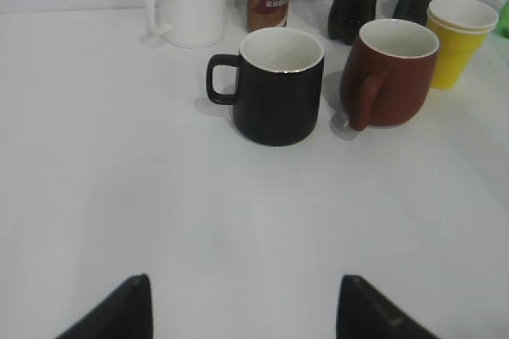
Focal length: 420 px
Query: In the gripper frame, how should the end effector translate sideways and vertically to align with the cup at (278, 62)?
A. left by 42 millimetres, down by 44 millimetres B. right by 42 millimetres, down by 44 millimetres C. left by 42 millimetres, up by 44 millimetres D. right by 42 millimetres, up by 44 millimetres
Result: D. right by 42 millimetres, up by 44 millimetres
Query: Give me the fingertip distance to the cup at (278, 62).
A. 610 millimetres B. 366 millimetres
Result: B. 366 millimetres
